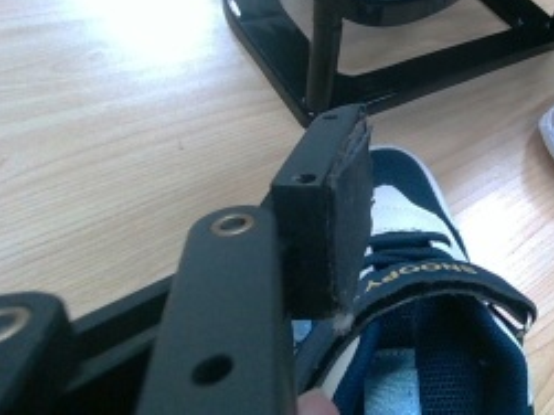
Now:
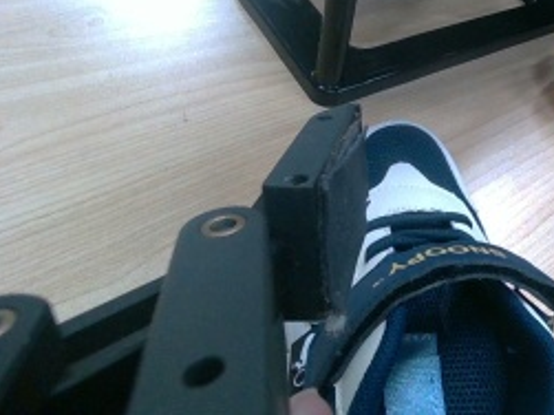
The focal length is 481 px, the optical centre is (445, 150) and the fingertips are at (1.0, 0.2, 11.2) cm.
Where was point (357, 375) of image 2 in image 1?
[331, 390]
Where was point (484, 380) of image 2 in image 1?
[460, 393]
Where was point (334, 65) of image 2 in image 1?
[323, 91]
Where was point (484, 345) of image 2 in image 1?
[460, 359]
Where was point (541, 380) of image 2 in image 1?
[511, 393]
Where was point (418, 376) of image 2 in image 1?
[396, 389]
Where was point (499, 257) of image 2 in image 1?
[471, 273]
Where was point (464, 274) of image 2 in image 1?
[435, 290]
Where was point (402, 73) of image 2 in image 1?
[391, 98]
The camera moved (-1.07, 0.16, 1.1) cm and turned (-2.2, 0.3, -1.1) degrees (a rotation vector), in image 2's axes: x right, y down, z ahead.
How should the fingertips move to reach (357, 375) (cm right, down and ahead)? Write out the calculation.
In image 1: (331, 390)
Lens distortion: small
With the camera's turn undone = (331, 390) rotated by (2.2, -0.3, 1.1) degrees = (326, 365)
Disparity in x = 326 - 357 = -31 px
Pixels from centre = 326 - 445 = -119 px
Depth = (focal length * move right - pixels from centre * move ahead) / disparity = (481 * (-1.07) - (-119) * 1.1) / (-31) = (-514.67 - (-130.9)) / (-31) = -383.77 / (-31) = 12.4 cm
Right of the camera = (x - centre x) * depth / focal length = (357 - 445) * 12.4 / 481 = -2.3 cm
Down from the camera = (y - centre y) * depth / focal length = (375 - 150) * 12.4 / 481 = 5.8 cm
From the fingertips = (right, down, depth) - fingertips = (-2.3, 5.8, 12.4) - (1.0, 0.2, 11.2) = (-3.3, 5.6, 1.2) cm
Is that point where the fingertips would close? no
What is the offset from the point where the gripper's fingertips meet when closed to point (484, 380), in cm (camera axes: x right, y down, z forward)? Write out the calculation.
In image 1: (460, 393)
Lens distortion: small
With the camera's turn undone = (460, 393) rotated by (2.2, -0.3, 1.1) degrees = (453, 370)
Disparity in x = 453 - 484 = -31 px
Pixels from centre = 453 - 445 = 8 px
Depth = (focal length * move right - pixels from centre * move ahead) / disparity = (481 * (-1.07) - 8 * 1.1) / (-31) = (-514.67 - 8.8) / (-31) = -523.47 / (-31) = 16.9 cm
Right of the camera = (x - centre x) * depth / focal length = (484 - 445) * 16.9 / 481 = 1.4 cm
Down from the camera = (y - centre y) * depth / focal length = (380 - 150) * 16.9 / 481 = 8.1 cm
From the fingertips = (right, down, depth) - fingertips = (1.4, 8.1, 16.9) - (1.0, 0.2, 11.2) = (0.4, 7.9, 5.7) cm
Is that point where the fingertips would close? no
